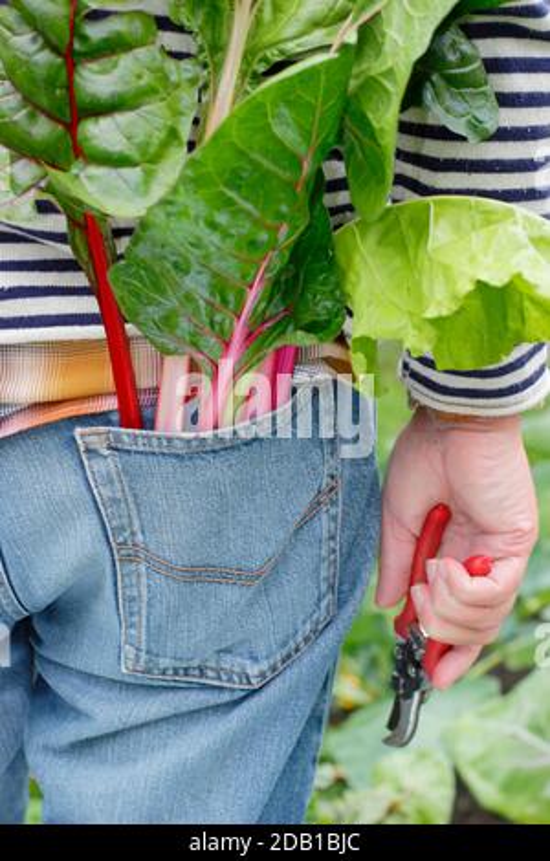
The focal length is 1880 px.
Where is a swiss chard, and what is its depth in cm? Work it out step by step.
Location: (241, 233)
Opposite edges: (211, 420), (318, 57)
Apparent size = sqrt((318 - 211)^2 + (420 - 57)^2) = 378 px
Actual size ≈ 18.3 cm
Distance = focal length * actual size / apparent size = 1880 * 18.3 / 378 = 91.0 cm
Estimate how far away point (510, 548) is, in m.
1.135
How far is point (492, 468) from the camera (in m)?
1.103
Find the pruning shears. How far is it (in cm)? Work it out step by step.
Location: (415, 638)
Opposite edges: (396, 746), (446, 506)
Apparent size = sqrt((446 - 396)^2 + (746 - 506)^2) = 245 px
Actual size ≈ 15.8 cm
Distance = focal length * actual size / apparent size = 1880 * 15.8 / 245 = 121.2 cm
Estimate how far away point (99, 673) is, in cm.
110.9
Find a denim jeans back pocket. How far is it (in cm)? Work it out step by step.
Location: (217, 548)
Opposite edges: (167, 435), (270, 676)
Apparent size = sqrt((270 - 167)^2 + (676 - 435)^2) = 262 px
Actual size ≈ 15.0 cm
Distance = focal length * actual size / apparent size = 1880 * 15.0 / 262 = 107.6 cm
